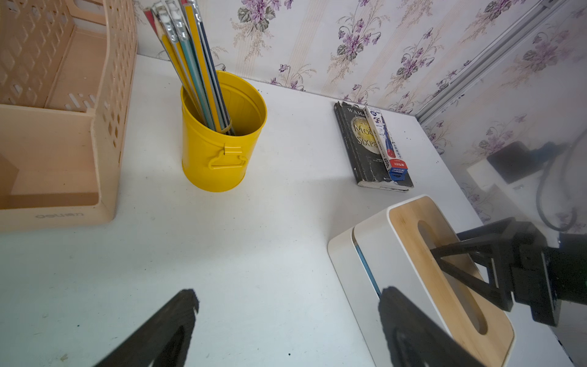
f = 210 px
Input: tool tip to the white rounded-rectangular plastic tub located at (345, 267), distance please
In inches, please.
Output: 8.6 inches
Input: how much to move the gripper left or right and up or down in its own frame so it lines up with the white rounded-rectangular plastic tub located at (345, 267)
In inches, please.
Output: right by 3.1 inches, down by 5.7 inches
